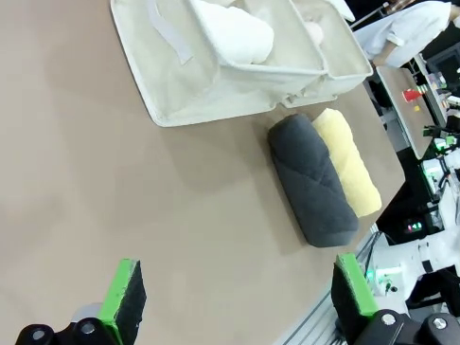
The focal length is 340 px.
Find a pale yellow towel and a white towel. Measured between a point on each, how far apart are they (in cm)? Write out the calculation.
Pale yellow towel: pixel (346, 160), depth ≈ 63.9 cm
White towel: pixel (238, 32), depth ≈ 49.8 cm
Offset across the image ≈ 28.5 cm
Depth offset = 63.9 - 49.8 = 14.1 cm
Total distance = √(offset across the image² + depth offset²) = √(28.5² + 14.1²) = 31.8 cm
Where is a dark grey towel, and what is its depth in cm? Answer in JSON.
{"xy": [311, 179], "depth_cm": 51.3}
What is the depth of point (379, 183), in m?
0.879
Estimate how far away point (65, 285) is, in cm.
28.2
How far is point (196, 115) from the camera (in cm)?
46.4
